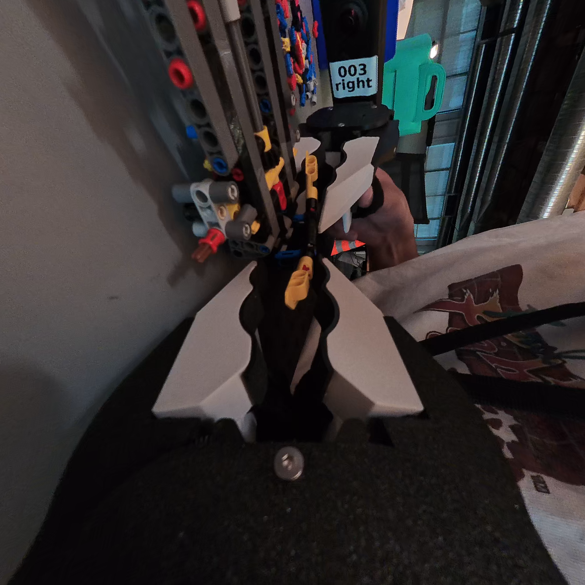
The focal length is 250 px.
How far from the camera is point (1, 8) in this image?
0.059 meters

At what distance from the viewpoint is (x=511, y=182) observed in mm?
4155

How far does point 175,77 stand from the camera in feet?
0.240

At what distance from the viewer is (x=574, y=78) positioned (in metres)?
2.428

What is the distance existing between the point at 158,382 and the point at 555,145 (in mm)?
4233

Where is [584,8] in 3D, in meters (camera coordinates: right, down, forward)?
(3.442, -3.341, 2.893)

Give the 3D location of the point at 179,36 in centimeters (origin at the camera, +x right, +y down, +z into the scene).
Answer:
(-3.0, -6.9, 6.6)

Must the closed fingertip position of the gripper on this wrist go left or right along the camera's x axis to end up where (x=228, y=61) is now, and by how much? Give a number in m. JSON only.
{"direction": "left", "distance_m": 0.021}

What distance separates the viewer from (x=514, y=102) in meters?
3.828

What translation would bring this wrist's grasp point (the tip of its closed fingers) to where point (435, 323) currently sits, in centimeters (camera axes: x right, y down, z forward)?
(14.5, 4.6, 9.6)

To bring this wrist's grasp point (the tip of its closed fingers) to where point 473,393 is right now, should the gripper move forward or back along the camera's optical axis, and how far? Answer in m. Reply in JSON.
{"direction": "forward", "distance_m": 0.031}

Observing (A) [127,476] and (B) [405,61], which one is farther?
(B) [405,61]

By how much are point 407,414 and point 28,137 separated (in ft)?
0.401

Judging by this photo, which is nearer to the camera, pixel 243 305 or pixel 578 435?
pixel 243 305

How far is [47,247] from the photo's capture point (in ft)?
0.226

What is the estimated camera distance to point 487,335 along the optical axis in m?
0.212

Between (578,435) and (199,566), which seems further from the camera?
(578,435)

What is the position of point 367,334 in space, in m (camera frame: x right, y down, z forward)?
(0.027, 0.015, 0.087)

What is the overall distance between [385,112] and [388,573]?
0.268 m

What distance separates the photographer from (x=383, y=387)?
0.069m

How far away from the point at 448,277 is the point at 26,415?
1.035 ft

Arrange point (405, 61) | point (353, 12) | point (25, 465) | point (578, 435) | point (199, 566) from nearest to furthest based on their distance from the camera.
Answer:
point (199, 566) < point (25, 465) < point (578, 435) < point (353, 12) < point (405, 61)

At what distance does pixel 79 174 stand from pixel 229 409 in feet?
0.276

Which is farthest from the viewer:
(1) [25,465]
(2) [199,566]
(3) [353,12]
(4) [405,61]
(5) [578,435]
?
(4) [405,61]

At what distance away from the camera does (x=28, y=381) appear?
65 mm

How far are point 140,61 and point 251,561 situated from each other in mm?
151

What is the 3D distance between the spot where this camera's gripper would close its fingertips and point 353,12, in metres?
0.188
